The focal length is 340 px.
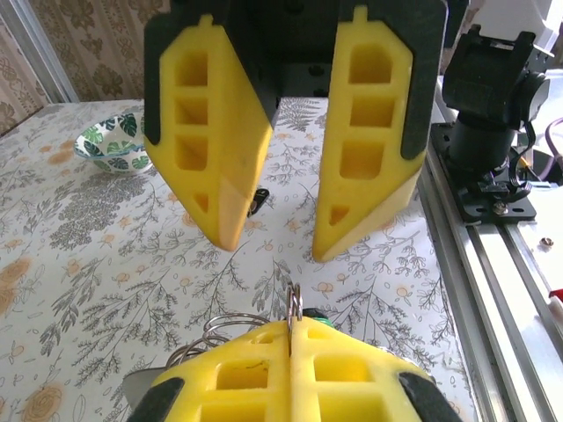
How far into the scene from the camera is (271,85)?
0.139 meters

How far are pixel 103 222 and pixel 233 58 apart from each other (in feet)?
1.230

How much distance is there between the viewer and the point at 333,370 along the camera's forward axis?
0.074 metres

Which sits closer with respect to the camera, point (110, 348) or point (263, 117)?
point (263, 117)

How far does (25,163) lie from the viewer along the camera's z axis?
1.761 feet

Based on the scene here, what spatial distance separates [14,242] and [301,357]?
460 mm

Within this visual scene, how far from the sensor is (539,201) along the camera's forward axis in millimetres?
366

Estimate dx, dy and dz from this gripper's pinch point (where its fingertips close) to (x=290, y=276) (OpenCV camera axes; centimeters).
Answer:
(0.4, 2.7, 23.0)

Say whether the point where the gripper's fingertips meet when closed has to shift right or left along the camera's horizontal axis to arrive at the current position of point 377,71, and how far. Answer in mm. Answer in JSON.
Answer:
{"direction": "right", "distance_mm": 23}

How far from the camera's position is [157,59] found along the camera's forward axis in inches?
3.90

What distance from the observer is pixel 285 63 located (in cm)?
13.3

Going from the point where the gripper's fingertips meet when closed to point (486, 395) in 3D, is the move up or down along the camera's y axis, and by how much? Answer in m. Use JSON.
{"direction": "down", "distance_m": 0.092}

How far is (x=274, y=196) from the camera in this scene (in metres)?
0.416

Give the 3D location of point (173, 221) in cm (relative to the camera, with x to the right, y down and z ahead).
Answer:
(-12.9, 1.1, 40.0)

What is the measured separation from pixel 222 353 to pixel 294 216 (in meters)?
0.314

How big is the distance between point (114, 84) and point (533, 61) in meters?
0.750

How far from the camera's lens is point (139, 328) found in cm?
29.8

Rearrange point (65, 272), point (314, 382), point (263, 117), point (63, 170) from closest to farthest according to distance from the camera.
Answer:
point (314, 382), point (263, 117), point (65, 272), point (63, 170)

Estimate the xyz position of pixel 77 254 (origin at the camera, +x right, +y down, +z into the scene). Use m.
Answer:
(-0.227, 0.047, 0.374)

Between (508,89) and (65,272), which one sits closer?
(508,89)

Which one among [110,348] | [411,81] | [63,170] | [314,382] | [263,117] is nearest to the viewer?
[314,382]

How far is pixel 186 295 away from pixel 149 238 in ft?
0.323

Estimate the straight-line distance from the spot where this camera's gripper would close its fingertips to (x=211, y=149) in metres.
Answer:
0.056

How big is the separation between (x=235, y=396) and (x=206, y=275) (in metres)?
0.285

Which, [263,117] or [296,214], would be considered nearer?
[263,117]

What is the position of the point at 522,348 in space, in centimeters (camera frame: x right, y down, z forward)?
(17.7, 10.2, 25.3)

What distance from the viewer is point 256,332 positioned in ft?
0.272
